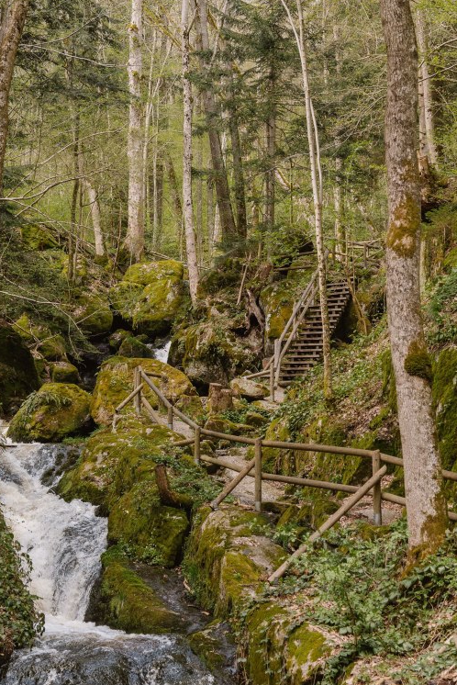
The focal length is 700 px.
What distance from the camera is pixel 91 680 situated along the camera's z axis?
736 centimetres

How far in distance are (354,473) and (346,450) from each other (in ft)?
5.42

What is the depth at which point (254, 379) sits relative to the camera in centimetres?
1822

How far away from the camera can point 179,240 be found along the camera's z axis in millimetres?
31395

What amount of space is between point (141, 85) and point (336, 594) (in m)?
25.5

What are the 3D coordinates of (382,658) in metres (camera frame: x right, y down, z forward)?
(1.30, 2.65, 5.92)

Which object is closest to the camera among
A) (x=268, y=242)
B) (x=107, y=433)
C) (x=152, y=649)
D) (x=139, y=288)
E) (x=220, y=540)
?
(x=152, y=649)

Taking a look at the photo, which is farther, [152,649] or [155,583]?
[155,583]

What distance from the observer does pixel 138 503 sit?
11.4 m

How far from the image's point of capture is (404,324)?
6.67 m

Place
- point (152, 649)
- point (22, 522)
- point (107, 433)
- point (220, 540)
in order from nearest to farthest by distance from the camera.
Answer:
1. point (152, 649)
2. point (220, 540)
3. point (22, 522)
4. point (107, 433)

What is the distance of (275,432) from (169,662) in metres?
6.49

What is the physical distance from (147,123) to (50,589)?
22.4 meters

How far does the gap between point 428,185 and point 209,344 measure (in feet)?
27.6

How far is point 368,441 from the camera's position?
10.5 metres

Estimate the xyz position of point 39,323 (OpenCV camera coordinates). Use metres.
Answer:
(-5.09, -0.53, 19.10)

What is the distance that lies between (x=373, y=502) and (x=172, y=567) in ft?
11.7

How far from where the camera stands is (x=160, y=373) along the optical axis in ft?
57.4

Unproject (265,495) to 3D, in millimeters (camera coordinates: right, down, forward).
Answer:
(658, 2653, 12256)

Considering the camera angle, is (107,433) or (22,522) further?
(107,433)

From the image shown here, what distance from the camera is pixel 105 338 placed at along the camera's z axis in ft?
74.4

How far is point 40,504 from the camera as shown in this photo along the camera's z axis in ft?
41.9

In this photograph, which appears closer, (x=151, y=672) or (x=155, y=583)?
(x=151, y=672)
